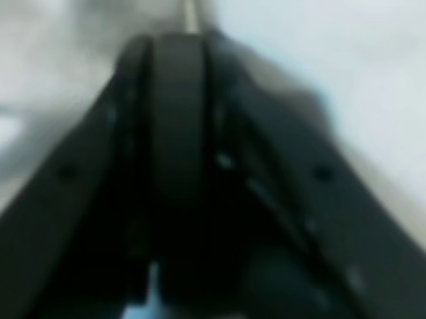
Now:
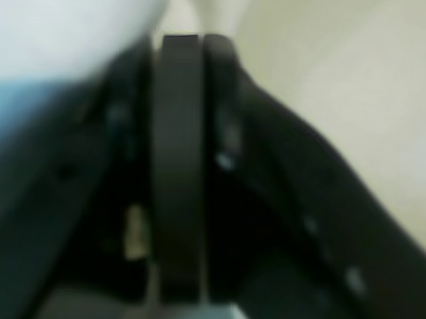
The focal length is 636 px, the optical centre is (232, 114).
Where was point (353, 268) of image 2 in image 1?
on the gripper
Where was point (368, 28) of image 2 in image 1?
hidden
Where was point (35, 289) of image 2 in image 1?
on the gripper
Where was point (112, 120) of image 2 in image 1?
on the gripper
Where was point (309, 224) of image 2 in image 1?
on the gripper
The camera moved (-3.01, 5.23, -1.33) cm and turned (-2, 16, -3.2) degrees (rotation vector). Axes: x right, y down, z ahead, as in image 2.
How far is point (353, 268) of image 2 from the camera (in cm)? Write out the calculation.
In image 1: it moves with the camera, so can't triangulate
Depth by eye ≈ 6.7 cm
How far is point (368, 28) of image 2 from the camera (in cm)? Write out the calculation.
In image 1: hidden, so can't triangulate
Depth by eye ≈ 13.6 cm
